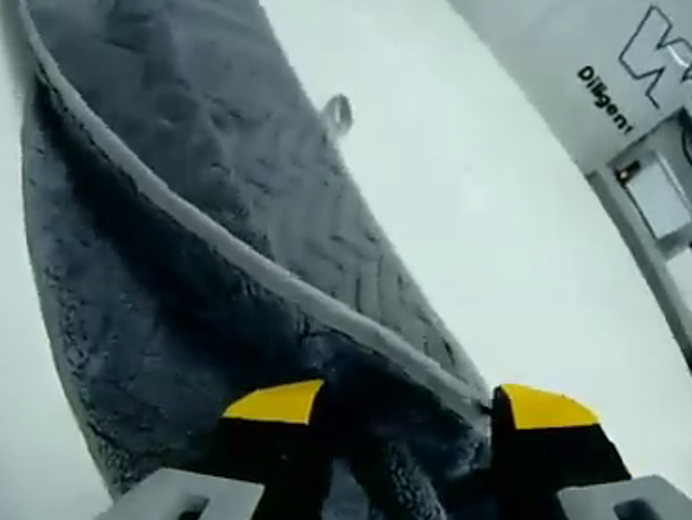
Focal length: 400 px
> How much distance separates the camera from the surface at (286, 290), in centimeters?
It's roughly 11.1 centimeters from the lens.
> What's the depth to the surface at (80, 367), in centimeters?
10.0 centimeters, roughly.
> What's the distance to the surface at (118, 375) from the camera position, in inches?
Close to 4.2 inches.
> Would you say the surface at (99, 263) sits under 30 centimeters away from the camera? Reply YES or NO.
YES
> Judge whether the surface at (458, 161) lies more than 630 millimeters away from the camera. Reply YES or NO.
NO
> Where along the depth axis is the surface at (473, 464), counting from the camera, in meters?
The surface at (473, 464) sits about 0.127 meters away.
